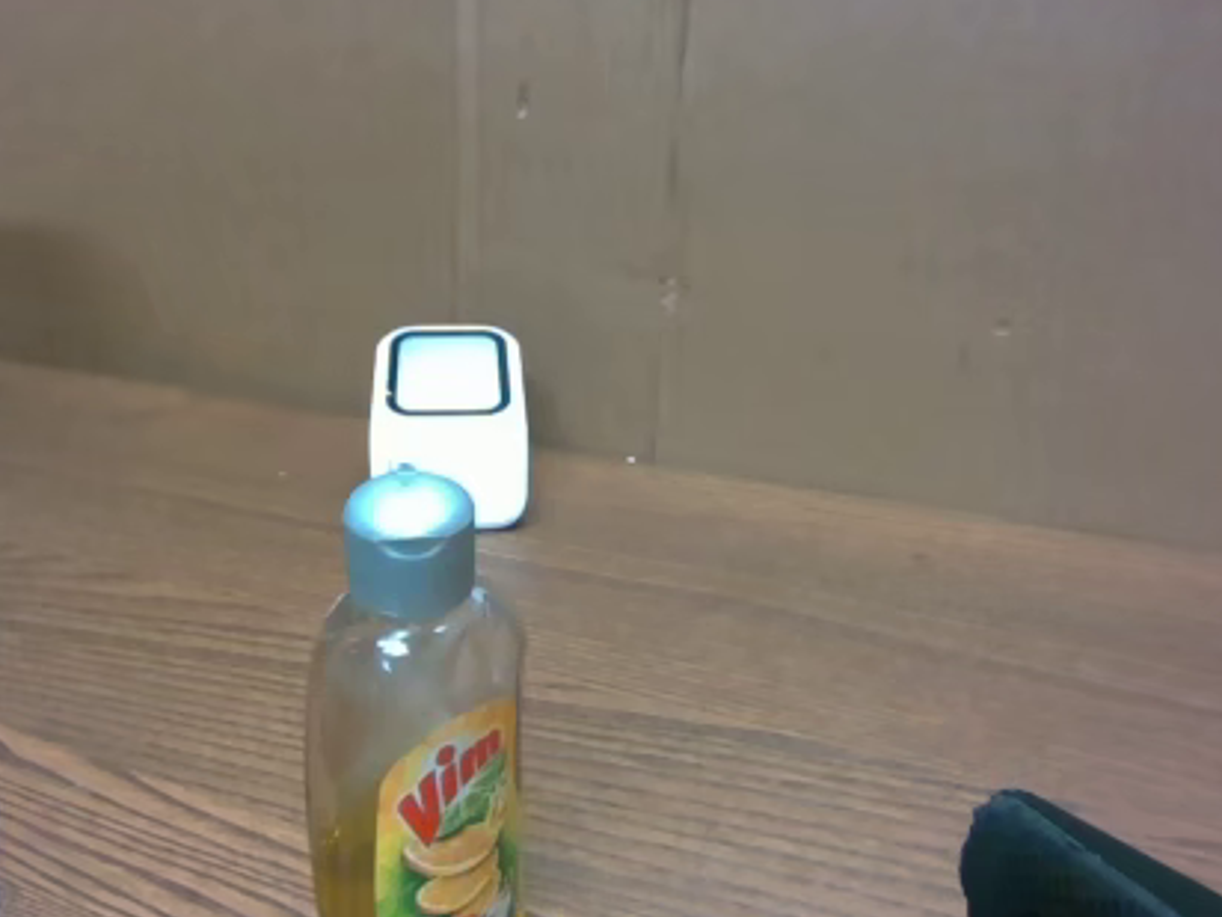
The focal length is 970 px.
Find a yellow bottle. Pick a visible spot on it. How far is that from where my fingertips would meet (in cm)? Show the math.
Where the fingertips would meet: pixel (505, 835), depth ≈ 9.5 cm
Yellow bottle: pixel (413, 770), depth ≈ 23.2 cm
Forward = object depth - fingertip depth = 23.2 - 9.5 = 13.7 cm
Right of the fingertips ≈ -2.2 cm
Down from the fingertips ≈ 3.5 cm
Total distance = sqrt(forward^2 + right^2 + down^2) = sqrt(13.7^2 + (-2.2)^2 + 3.5^2) = 14.3 cm
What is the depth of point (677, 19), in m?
0.547
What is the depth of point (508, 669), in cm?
24.4
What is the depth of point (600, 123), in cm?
58.6
